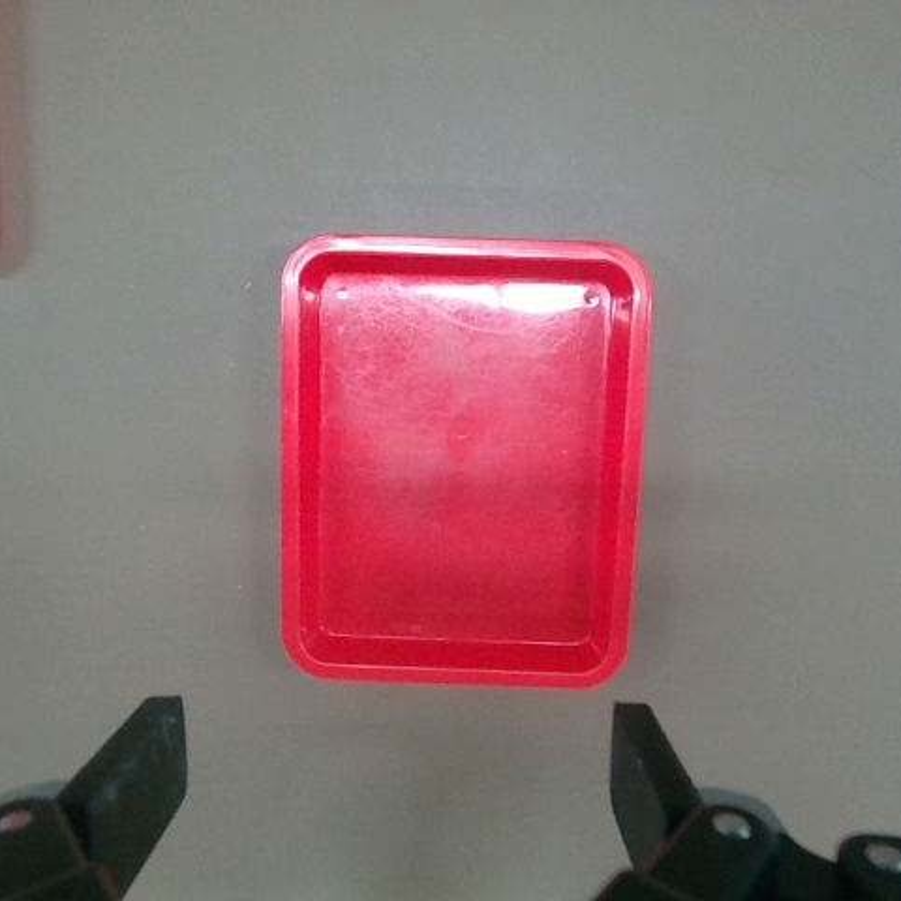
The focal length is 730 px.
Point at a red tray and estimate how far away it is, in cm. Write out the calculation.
Pixel: (468, 376)
Endpoints: (452, 682), (468, 242)
Size in the image = sqrt((468 - 452)**2 + (682 - 242)**2) = 440 px
Actual size ~ 32.8 cm
Distance from the camera = focal length * actual size / size in the image = 730 * 32.8 / 440 = 54.4 cm
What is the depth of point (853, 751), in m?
0.59
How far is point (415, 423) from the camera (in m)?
0.56
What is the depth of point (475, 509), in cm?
56.8
